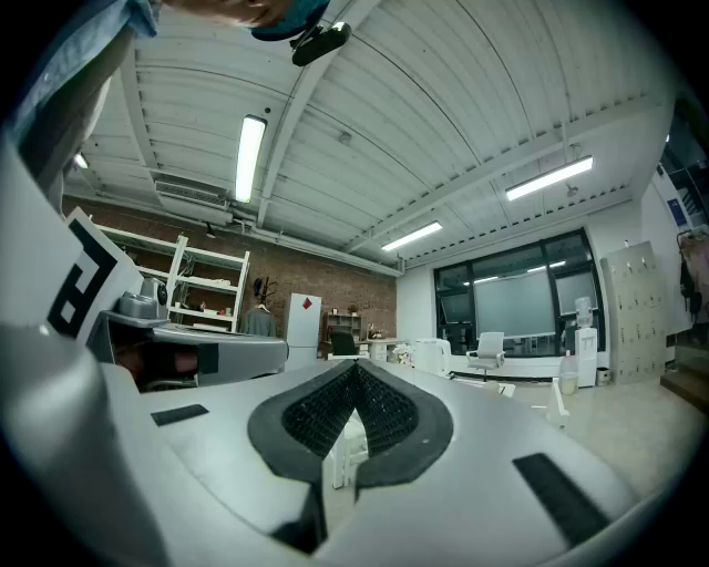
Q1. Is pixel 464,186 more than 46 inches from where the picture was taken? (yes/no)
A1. yes

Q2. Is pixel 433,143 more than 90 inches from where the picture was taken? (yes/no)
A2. no

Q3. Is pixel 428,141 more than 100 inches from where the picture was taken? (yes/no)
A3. no

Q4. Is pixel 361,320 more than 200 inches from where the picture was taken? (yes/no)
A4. no

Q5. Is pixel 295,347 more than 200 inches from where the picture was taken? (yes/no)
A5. no

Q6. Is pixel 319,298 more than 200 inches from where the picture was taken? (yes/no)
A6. no

